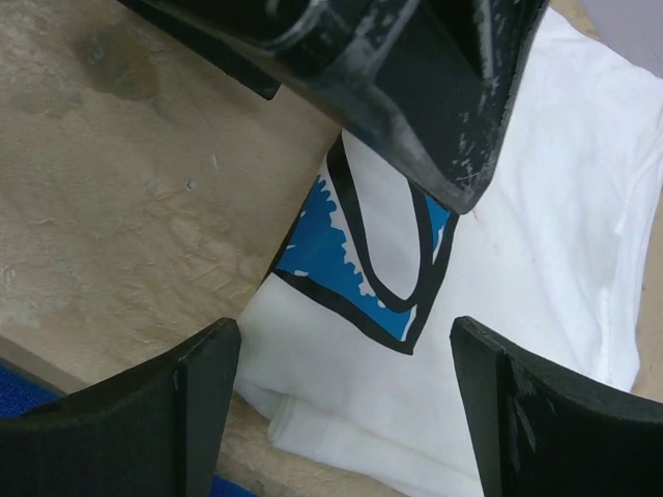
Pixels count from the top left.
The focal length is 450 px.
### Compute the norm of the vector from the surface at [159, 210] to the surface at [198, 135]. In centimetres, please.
3.3 cm

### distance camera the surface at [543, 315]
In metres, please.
0.217 m

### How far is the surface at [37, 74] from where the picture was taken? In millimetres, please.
149 mm

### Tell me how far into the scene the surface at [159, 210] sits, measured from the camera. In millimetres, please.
161 mm

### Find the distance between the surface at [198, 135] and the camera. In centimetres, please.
17.1 cm

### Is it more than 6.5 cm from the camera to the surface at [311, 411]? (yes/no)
yes

